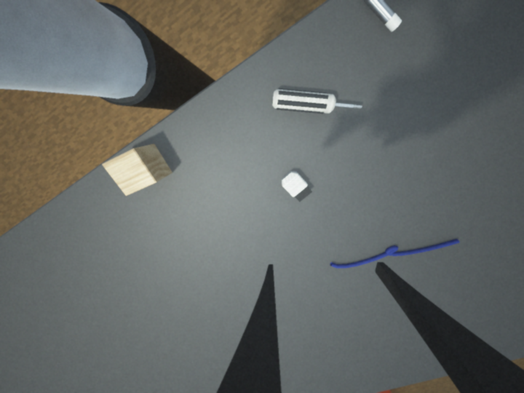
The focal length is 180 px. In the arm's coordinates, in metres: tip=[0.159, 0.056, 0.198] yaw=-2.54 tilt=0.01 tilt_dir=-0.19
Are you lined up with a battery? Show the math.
Battery: pixel (384, 13)
Spot straight below the gripper: (292, 188)
Error right in the image ≈ 0.085 m
Error up in the image ≈ 0.183 m
Image right, in the arm's axes = (cos(yaw), sin(yaw)) = (cos(-2.54), sin(-2.54)) = (-0.824, -0.566)
Image up, in the arm's axes = (-sin(yaw), cos(yaw)) = (0.566, -0.824)
Move = error right * image right + error up * image up = 0.085 * (-0.824, -0.566) + 0.183 * (0.566, -0.824) = (0.034, -0.199) m
Goal = tip + move = (0.159, 0.056) + (0.034, -0.199) = (0.193, -0.143) m
Length of the move = sqrt(0.034^2 + (-0.199)^2) = 0.202 m
Lined up (within 0.02 m)? 0.202 >= 0.02, so no
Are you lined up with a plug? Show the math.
Plug: pixel (295, 185)
Spot straight below the gripper: (292, 188)
Error right in the image ≈ 0.004 m
Error up in the image ≈ 0.004 m
Image right, in the arm's axes = (cos(yaw), sin(yaw)) = (cos(-2.54), sin(-2.54)) = (-0.824, -0.566)
Image up, in the arm's axes = (-sin(yaw), cos(yaw)) = (0.566, -0.824)
Move = error right * image right + error up * image up = 0.004 * (-0.824, -0.566) + 0.004 * (0.566, -0.824) = (-0.001, -0.006) m
Goal = tip + move = (0.159, 0.056) + (-0.001, -0.006) = (0.158, 0.050) m
Length of the move = sqrt((-0.001)^2 + (-0.006)^2) = 0.006 m
Lined up (within 0.02 m)? 0.006 < 0.02, so yes
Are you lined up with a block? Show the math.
Block: pixel (137, 168)
Spot straight below the gripper: (292, 188)
Error right in the image ≈ -0.185 m
Error up in the image ≈ 0.041 m
Image right, in the arm's axes = (cos(yaw), sin(yaw)) = (cos(-2.54), sin(-2.54)) = (-0.824, -0.566)
Image up, in the arm's axes = (-sin(yaw), cos(yaw)) = (0.566, -0.824)
Move = error right * image right + error up * image up = -0.185 * (-0.824, -0.566) + 0.041 * (0.566, -0.824) = (0.176, 0.071) m
Goal = tip + move = (0.159, 0.056) + (0.176, 0.071) = (0.335, 0.127) m
Length of the move = sqrt(0.176^2 + 0.071^2) = 0.190 m
Lined up (within 0.02 m)? 0.190 >= 0.02, so no
